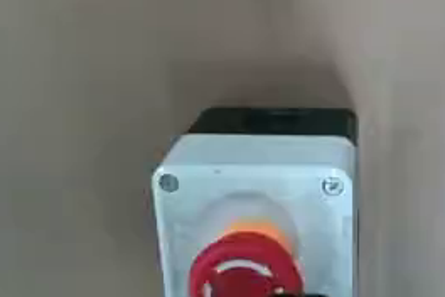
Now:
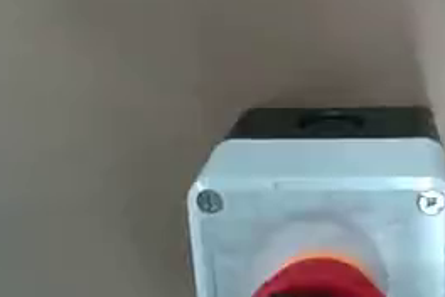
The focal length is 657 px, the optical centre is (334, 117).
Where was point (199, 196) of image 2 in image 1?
[161, 179]
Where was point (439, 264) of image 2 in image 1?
[340, 233]
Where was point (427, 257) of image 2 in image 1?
[331, 228]
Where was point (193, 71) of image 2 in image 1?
[161, 76]
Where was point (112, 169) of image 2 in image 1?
[94, 154]
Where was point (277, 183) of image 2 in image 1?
[219, 170]
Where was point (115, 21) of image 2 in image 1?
[97, 34]
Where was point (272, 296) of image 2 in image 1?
[210, 253]
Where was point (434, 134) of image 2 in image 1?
[349, 132]
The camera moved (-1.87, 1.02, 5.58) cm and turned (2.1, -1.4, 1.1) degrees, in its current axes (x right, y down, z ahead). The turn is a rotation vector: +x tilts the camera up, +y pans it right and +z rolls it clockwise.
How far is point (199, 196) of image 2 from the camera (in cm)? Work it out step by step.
In image 1: (161, 179)
Lens distortion: small
With the camera's turn undone = (161, 179) rotated by (-2.1, 1.4, -1.1) degrees = (179, 206)
Shift in x = 179 − 199 = -20 px
Pixels from centre = 179 − 334 = -155 px
Depth = (focal length × move right − pixels from centre × move ahead) ÷ shift = (657 × (-1.87) − (-155) × 5.58) ÷ (-20) = (-1228.59 − (-864.9)) ÷ (-20) = -363.69 ÷ (-20) = 18.2 cm
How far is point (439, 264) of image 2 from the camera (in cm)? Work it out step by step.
In image 1: (340, 233)
Lens distortion: small
With the camera's turn undone = (340, 233) rotated by (-2.1, 1.4, -1.1) degrees = (359, 258)
Shift in x = 359 − 439 = -80 px
Pixels from centre = 359 − 334 = 25 px
Depth = (focal length × move right − pixels from centre × move ahead) ÷ shift = (657 × (-1.87) − 25 × 5.58) ÷ (-80) = (-1228.59 − 139.5) ÷ (-80) = -1368.09 ÷ (-80) = 17.1 cm
